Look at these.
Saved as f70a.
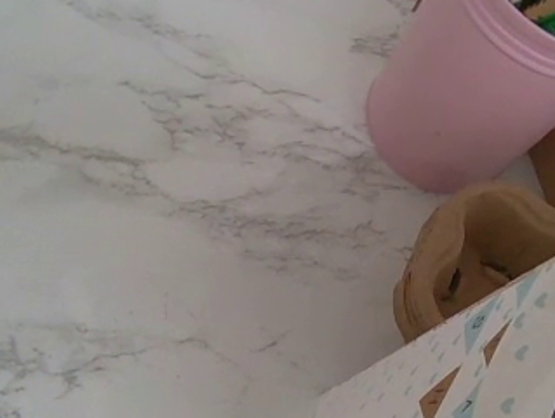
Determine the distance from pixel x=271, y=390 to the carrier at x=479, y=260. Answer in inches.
5.5

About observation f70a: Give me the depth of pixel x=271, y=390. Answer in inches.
14.5

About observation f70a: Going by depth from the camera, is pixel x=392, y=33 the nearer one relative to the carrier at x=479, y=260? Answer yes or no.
No.

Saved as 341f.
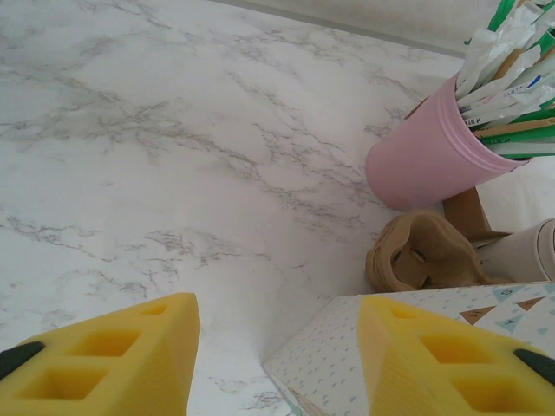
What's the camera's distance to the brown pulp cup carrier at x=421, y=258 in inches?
15.0

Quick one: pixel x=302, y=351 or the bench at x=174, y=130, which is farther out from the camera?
bench at x=174, y=130

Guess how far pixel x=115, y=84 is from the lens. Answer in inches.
15.1

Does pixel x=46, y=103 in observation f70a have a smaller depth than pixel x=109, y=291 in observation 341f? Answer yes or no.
No.

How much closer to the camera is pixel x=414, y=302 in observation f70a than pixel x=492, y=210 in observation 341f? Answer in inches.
3.2

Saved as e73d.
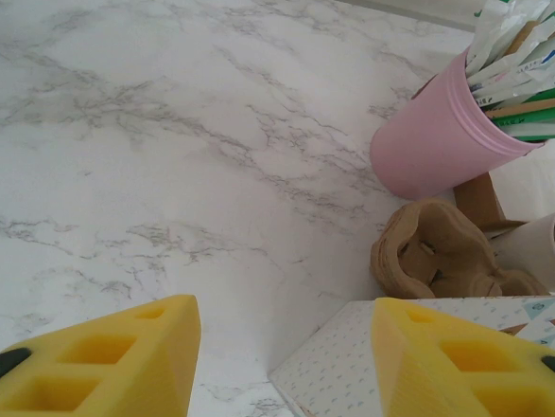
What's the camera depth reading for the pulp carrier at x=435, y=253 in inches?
15.1

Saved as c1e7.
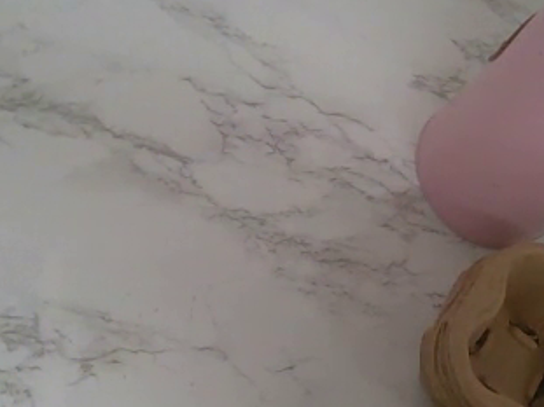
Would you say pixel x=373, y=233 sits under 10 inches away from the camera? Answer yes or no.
No.

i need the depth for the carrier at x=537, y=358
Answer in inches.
14.7

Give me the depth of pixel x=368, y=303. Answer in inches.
15.5

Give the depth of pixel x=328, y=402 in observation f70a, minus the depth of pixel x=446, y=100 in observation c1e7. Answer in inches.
-5.2

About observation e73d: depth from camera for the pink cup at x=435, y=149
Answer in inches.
13.6

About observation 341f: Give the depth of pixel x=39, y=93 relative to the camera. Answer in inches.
14.0

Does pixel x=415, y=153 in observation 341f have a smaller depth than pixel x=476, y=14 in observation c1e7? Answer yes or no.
Yes.

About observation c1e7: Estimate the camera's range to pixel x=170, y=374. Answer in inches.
13.6

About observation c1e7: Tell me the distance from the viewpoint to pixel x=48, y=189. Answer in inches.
14.4

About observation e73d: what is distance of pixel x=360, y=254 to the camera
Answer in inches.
15.7

